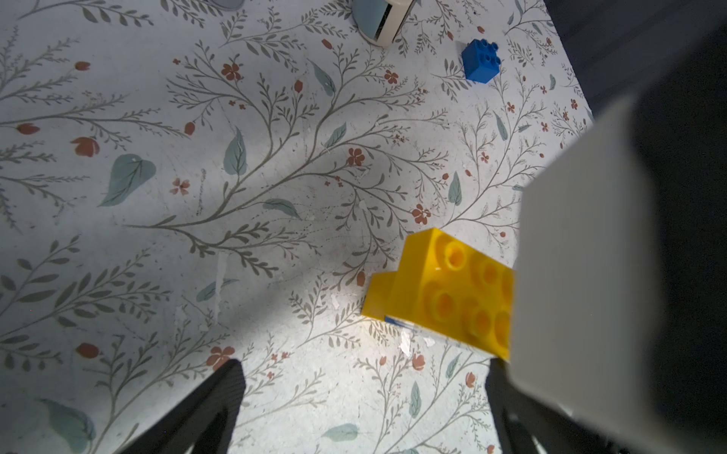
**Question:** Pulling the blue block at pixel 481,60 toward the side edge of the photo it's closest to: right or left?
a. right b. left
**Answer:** a.

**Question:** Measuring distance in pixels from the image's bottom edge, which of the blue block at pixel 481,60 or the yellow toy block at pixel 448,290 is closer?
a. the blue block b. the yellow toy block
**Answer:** b.

